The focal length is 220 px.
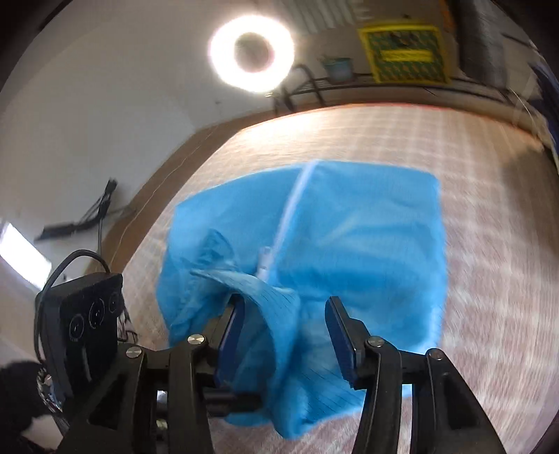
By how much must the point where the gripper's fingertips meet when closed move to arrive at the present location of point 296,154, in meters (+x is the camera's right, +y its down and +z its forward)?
(0.028, -0.213, 0.270)

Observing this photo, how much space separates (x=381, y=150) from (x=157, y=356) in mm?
381

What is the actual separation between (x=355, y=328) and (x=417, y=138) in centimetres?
36.2

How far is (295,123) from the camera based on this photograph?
1.606ft

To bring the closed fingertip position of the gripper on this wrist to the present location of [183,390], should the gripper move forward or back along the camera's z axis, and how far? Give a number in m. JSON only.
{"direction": "back", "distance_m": 0.080}

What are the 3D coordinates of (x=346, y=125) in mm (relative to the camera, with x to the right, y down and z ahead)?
(136, -248, 390)

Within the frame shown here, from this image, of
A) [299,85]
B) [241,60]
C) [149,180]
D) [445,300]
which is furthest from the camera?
[149,180]

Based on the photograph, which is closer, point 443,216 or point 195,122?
point 443,216

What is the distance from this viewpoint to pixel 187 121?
7.451 feet

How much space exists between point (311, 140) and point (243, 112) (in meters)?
1.838

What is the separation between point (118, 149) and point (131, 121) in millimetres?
362

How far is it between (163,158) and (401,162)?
2.719 m

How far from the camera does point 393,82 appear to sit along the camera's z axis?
619 mm

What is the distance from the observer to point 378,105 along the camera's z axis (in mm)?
390

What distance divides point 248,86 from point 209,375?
2.421 feet

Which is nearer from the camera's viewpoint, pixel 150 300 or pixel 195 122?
pixel 150 300

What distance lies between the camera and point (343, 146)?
354 mm

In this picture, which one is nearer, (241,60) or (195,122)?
(241,60)

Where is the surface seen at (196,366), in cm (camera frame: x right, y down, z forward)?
(-3.1, 4.4, 6.5)

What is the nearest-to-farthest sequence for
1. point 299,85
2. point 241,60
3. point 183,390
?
point 183,390, point 241,60, point 299,85

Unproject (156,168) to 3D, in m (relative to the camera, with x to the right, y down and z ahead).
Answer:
(-1.510, -0.919, 2.202)

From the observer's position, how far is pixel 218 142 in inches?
63.87

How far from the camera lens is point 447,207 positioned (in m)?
0.209

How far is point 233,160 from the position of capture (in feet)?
1.664

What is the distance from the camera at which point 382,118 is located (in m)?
0.355

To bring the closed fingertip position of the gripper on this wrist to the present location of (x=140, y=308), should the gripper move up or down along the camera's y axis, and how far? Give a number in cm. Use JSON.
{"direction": "down", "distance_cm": 8.8}

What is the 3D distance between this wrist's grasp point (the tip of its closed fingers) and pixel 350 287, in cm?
6.7
